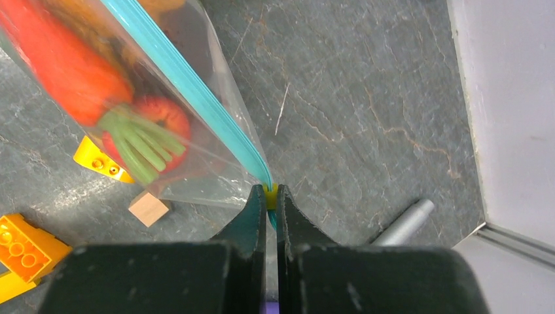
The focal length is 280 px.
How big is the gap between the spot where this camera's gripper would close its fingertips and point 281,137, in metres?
0.23

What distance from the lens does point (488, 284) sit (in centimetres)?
48.5

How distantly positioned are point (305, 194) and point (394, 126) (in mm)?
176

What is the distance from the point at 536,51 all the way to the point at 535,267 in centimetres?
35.9

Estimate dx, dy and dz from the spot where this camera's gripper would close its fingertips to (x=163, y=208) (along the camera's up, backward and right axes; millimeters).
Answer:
(-39, -160, -122)

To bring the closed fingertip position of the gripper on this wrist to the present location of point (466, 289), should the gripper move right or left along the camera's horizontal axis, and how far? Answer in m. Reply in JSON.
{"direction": "right", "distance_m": 0.023}

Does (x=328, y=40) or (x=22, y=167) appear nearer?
(x=22, y=167)

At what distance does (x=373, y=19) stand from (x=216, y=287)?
439 millimetres

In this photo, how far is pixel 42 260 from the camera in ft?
0.92

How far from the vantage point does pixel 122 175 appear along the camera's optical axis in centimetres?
28.2

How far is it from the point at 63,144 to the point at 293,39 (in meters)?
0.29

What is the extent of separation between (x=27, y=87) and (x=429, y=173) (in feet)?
1.81

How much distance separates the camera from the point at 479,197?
0.53 meters

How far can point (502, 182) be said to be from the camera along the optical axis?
0.51 metres

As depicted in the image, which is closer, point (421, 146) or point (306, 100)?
point (306, 100)

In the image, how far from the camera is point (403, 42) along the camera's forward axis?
0.41m

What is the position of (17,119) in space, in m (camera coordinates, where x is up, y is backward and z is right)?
(0.038, -0.278, -0.256)

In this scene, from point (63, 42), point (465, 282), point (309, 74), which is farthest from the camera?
point (309, 74)

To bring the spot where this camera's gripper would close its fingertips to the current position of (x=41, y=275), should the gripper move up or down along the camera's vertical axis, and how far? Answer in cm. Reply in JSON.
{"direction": "down", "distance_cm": 10.0}

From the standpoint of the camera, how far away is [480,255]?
54.0cm

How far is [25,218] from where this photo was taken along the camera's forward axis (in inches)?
11.55

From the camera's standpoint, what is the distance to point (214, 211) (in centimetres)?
36.1

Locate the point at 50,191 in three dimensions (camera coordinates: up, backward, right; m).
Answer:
(-0.036, -0.297, -0.240)

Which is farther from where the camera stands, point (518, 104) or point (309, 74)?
point (518, 104)

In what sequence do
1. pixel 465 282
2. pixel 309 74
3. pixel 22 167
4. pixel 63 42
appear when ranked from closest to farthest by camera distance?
pixel 465 282 → pixel 63 42 → pixel 22 167 → pixel 309 74

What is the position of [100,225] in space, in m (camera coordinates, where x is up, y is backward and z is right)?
(-0.076, -0.319, -0.199)

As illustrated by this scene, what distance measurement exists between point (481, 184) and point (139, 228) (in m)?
0.58
